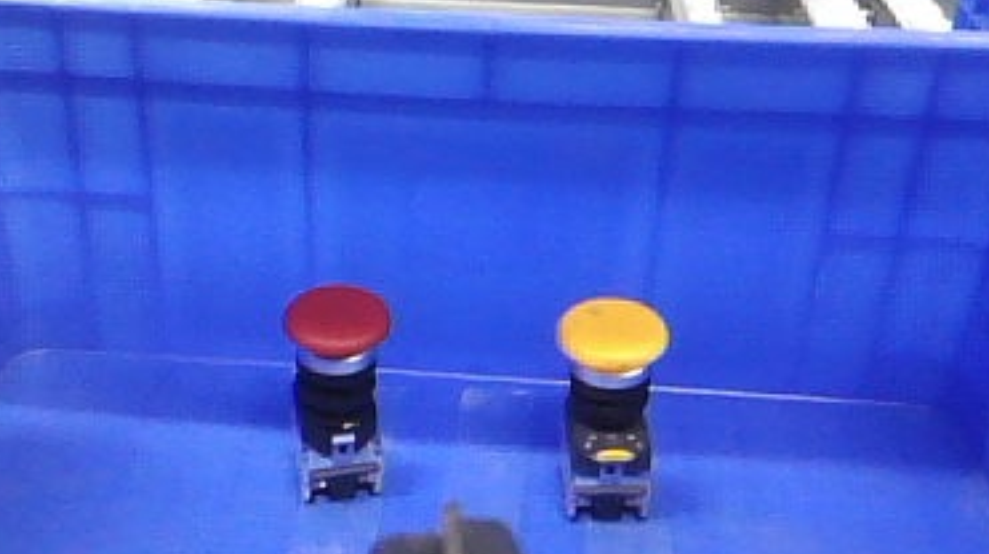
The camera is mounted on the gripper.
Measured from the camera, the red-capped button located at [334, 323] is 46 cm away.
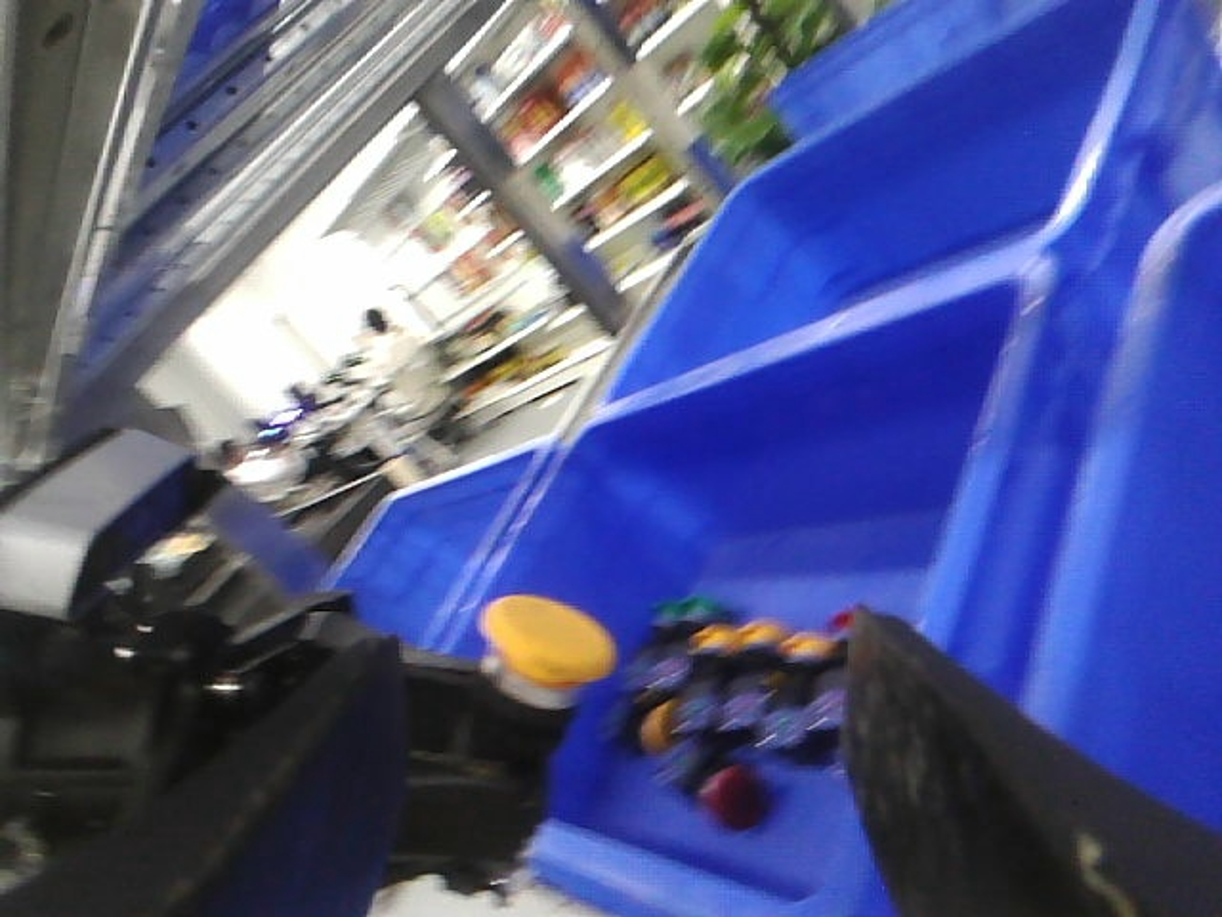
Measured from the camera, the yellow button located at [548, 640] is 25 cm away.
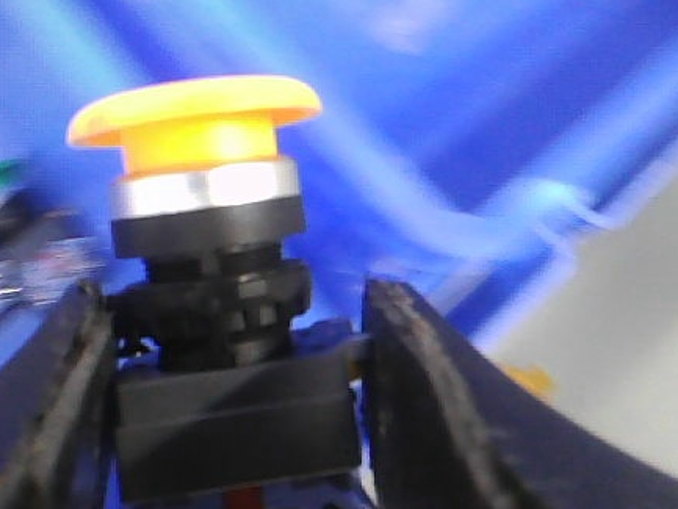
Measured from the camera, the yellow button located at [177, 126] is 10 cm away.
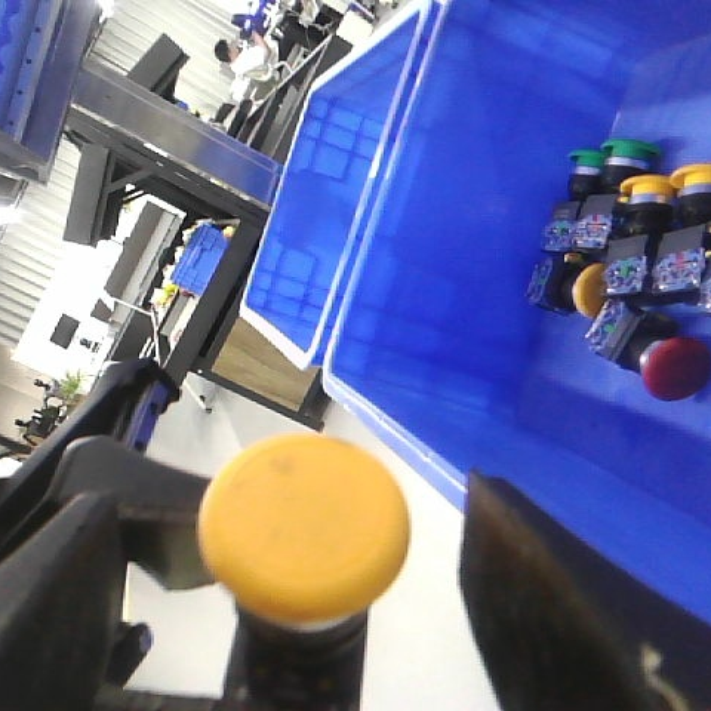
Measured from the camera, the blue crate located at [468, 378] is 58 cm away.
